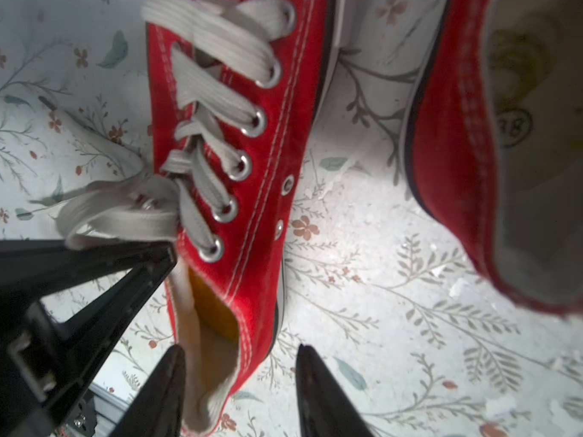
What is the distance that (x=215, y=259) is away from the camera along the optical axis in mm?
106

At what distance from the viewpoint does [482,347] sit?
0.548 ft

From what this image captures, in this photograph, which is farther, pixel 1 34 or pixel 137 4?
pixel 1 34

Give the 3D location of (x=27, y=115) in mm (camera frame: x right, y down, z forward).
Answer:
(-201, -73, 184)

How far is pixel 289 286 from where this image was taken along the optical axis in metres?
0.182

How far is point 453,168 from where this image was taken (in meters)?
0.084

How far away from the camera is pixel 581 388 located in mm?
163

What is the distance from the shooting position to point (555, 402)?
16.9 centimetres

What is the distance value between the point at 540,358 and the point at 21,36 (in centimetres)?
34.8

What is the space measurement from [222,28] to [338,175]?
0.087m

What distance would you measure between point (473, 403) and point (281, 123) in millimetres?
177

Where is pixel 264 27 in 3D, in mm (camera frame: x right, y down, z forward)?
(-9, -57, 87)

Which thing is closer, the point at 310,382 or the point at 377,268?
the point at 310,382

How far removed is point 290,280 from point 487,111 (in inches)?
5.14

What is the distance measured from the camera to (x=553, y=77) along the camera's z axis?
4.58 inches

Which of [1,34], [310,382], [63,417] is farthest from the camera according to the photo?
[1,34]

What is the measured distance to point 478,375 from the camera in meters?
0.173
